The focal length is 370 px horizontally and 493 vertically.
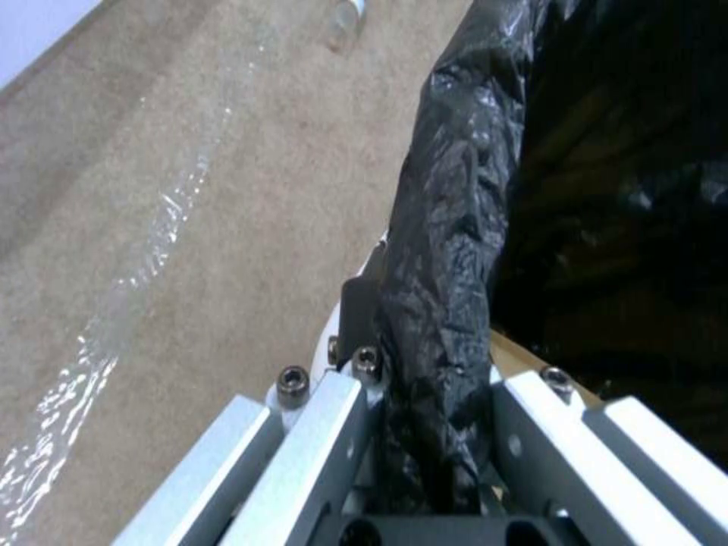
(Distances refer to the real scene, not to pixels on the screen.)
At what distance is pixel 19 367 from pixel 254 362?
254 millimetres

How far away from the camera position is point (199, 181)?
1.887 ft

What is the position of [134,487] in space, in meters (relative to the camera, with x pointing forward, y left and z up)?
(0.399, 0.248, -0.176)

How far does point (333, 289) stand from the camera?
0.570m

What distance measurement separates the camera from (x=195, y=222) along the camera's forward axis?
0.545 metres

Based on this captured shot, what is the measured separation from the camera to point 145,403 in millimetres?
434

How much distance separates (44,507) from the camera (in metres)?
0.371

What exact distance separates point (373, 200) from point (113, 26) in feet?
1.681

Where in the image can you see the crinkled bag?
(455, 227)

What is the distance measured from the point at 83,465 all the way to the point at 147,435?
6.2cm

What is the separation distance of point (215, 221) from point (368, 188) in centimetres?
26.7

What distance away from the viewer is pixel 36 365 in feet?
1.361

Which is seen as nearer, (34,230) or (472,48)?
(472,48)

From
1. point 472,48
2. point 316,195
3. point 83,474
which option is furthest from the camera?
point 316,195

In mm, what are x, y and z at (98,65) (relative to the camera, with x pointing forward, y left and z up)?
(602, 434, 255)

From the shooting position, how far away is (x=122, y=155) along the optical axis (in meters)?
0.552

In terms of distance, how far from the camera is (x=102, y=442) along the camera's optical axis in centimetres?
40.6

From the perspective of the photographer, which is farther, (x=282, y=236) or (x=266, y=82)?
(x=266, y=82)
